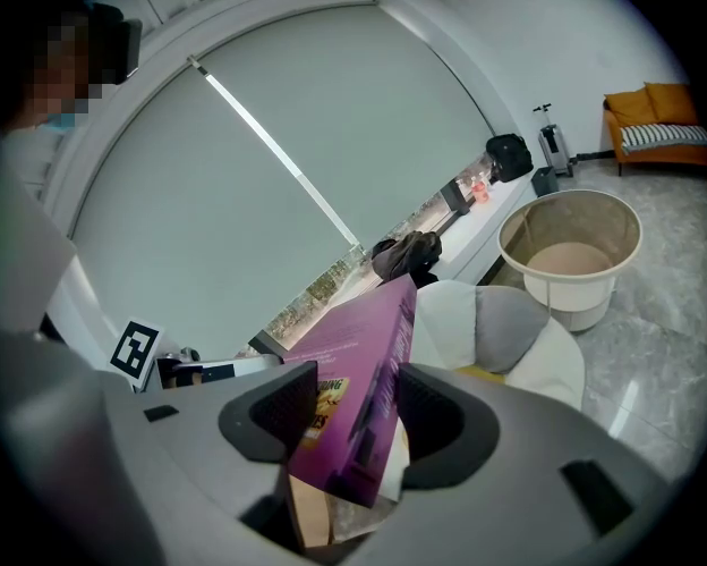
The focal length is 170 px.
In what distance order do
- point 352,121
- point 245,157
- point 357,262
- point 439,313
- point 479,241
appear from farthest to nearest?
point 357,262 > point 479,241 > point 352,121 > point 245,157 > point 439,313

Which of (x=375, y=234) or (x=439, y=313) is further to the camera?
(x=375, y=234)

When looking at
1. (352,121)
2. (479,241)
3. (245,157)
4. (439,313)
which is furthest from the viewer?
(479,241)

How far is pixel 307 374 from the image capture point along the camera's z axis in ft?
0.318

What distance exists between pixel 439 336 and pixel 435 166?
1.029m

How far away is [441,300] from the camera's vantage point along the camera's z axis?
618 millimetres

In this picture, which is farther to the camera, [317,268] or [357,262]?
[357,262]

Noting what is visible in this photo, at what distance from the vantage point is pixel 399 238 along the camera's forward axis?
111.4 cm

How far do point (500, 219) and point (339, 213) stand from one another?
103.8 cm

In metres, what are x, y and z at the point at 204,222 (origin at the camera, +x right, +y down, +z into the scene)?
(-0.770, -0.305, 0.697)

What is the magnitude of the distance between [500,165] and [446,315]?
4.554 ft

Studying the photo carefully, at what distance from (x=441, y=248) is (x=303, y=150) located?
35.46 inches

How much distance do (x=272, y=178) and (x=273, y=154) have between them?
0.432 ft

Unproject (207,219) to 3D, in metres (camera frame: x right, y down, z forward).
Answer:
(-0.749, -0.322, 0.699)

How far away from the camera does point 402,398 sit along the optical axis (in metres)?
0.097

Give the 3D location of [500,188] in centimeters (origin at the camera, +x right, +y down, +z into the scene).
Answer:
(115.4, -73.9, 99.1)

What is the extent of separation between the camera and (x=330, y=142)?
750 mm

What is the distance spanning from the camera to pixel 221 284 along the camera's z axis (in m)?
0.790

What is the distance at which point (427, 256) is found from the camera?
84.2 centimetres

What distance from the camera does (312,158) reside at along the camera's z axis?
75.2 centimetres

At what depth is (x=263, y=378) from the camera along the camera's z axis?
3.10 inches

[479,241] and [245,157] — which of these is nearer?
[245,157]

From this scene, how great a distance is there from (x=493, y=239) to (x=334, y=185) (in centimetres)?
102.5
